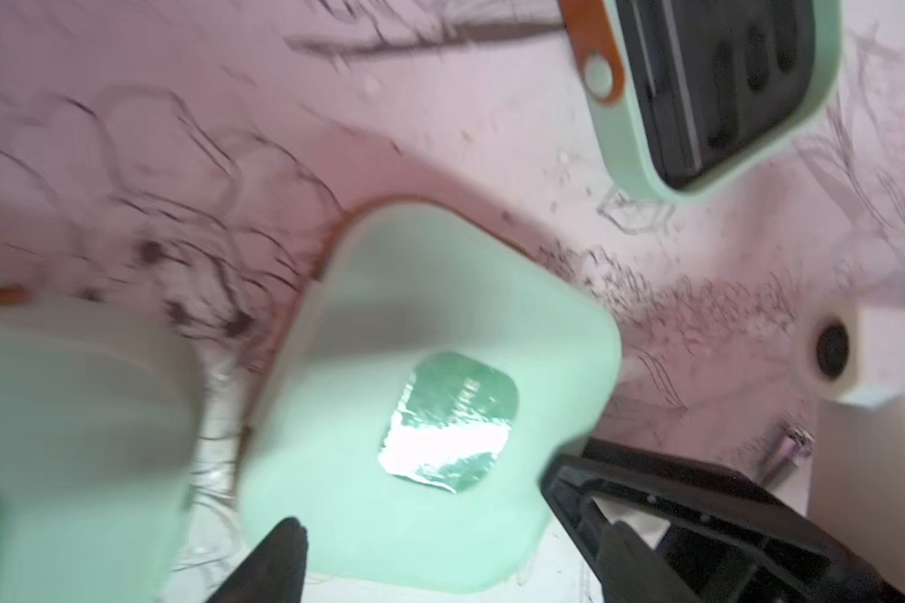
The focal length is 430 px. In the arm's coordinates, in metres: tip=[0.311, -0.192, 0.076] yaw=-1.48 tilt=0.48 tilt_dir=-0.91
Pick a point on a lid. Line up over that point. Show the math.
Lid: at (446, 367)
Going straight down, the gripper lands at: (408, 456)
Gap right in the picture ~ 0.011 m
Gap up in the picture ~ 0.025 m
Picture right, in the arm's axes = (cos(yaw), sin(yaw)) = (cos(-1.48), sin(-1.48)) = (0.091, -0.996)
Picture up, in the arm's axes = (-sin(yaw), cos(yaw)) = (0.996, 0.091)
Move = gap right * picture right + gap up * picture up = 0.011 * (0.091, -0.996) + 0.025 * (0.996, 0.091) = (0.026, -0.009) m
Goal = tip + move = (0.311, -0.192) + (0.026, -0.009) = (0.337, -0.201) m
Distance to move = sqrt(0.026**2 + (-0.009)**2) = 0.028 m
Lined up before moving (within 0.02 m)? 0.028 >= 0.02, so no
